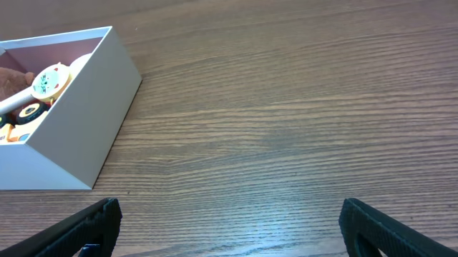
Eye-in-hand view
need to line up on the brown plush toy at 16,81, how much each way
A rough figure will do. Left by 28 centimeters, up by 0 centimeters
how far do I still have to push forward to be even with the brown plush toy at 16,81
A rough figure will do. About 23 centimeters
